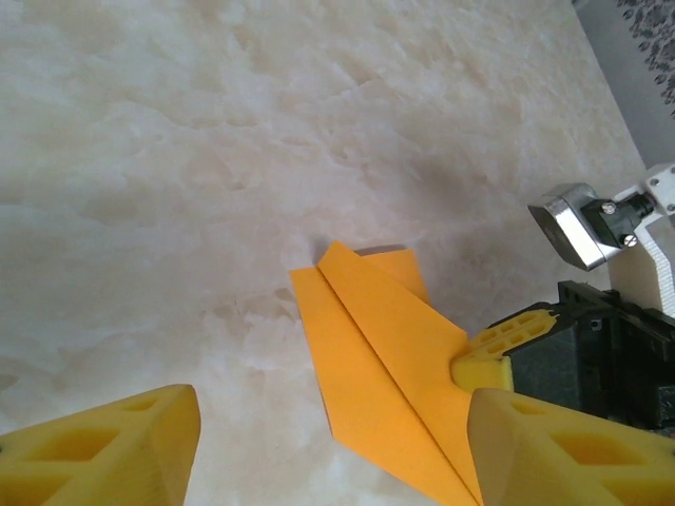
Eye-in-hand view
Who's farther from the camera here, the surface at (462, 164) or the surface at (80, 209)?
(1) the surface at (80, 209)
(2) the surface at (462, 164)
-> 2
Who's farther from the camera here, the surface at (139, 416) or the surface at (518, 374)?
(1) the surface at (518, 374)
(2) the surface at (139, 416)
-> 1
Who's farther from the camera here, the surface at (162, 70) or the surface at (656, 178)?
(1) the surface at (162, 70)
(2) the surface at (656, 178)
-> 1
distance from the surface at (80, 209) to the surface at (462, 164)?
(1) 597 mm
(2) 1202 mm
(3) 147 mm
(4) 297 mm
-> 4
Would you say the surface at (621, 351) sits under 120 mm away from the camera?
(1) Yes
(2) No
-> 2
